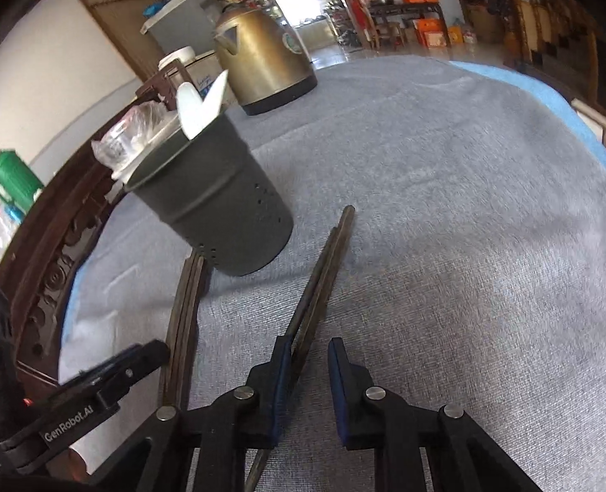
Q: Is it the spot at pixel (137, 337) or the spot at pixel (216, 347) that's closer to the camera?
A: the spot at pixel (216, 347)
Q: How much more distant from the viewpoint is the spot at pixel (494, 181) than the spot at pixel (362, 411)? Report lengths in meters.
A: 0.074 m
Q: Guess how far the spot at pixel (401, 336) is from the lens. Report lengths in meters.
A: 0.114 m
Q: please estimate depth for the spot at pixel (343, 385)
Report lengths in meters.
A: 0.080 m
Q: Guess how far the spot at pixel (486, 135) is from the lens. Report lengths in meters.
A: 0.171 m
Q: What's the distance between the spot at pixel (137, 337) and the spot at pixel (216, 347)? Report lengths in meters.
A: 0.108 m
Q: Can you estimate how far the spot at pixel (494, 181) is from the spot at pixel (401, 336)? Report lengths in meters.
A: 0.131 m
